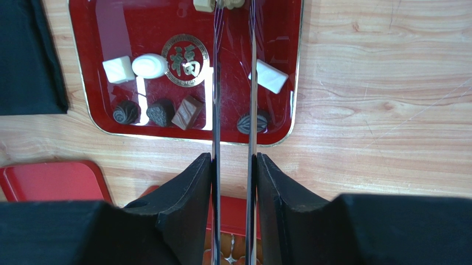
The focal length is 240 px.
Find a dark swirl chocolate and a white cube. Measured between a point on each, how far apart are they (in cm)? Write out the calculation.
Dark swirl chocolate: pixel (125, 113), depth ~ 28.5 cm
White cube: pixel (118, 70), depth ~ 26.6 cm
Gap in the image plane ~ 4.7 cm
Depth gap = 28.5 - 26.6 = 1.9 cm
Straight-line distance = sqrt(gap in the image plane**2 + depth gap**2) = sqrt(4.7**2 + 1.9**2) = 5.1 cm
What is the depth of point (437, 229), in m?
0.031
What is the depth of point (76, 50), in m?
0.283
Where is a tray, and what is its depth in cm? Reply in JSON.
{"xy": [123, 28], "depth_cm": 26.0}
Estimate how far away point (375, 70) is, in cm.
22.6
